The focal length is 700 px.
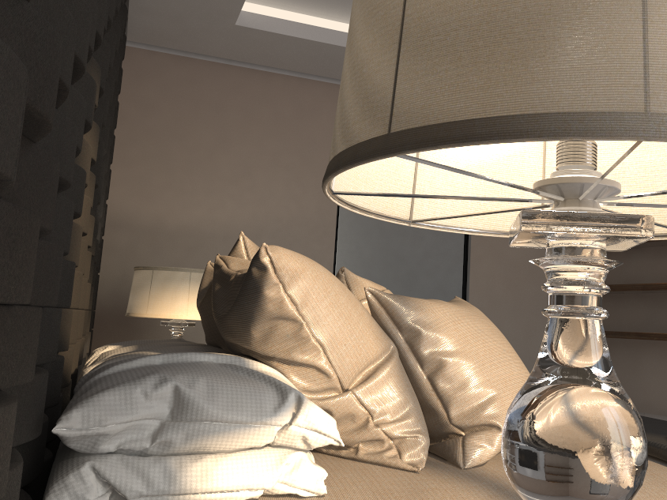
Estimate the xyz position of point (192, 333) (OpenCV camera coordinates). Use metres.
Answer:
(-0.84, 0.50, 4.32)

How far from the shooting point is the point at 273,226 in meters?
4.50

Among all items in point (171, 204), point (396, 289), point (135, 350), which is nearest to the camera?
point (135, 350)

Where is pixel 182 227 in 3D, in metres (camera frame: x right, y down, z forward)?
(-0.91, -0.14, 4.35)

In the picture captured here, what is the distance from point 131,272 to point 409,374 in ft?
9.87

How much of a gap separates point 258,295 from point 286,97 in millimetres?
3389

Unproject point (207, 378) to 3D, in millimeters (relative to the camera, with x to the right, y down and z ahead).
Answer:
(-215, 221, 1237)

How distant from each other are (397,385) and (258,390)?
0.37 metres

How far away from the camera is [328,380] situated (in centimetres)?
144

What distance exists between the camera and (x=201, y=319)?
219cm

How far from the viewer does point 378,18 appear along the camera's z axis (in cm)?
53

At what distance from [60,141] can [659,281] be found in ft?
14.6

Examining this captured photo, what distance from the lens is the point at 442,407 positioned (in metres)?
1.53

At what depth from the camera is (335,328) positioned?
56.9 inches

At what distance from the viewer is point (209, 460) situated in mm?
1175

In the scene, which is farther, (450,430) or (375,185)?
(450,430)

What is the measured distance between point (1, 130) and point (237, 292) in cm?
106

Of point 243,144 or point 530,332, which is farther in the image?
point 530,332

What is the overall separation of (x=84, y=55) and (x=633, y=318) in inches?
178

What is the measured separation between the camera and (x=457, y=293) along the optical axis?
16.0ft

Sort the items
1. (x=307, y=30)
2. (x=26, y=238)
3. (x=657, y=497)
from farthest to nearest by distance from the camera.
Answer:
1. (x=307, y=30)
2. (x=657, y=497)
3. (x=26, y=238)

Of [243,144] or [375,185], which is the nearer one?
[375,185]

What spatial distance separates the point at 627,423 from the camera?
21.6 inches
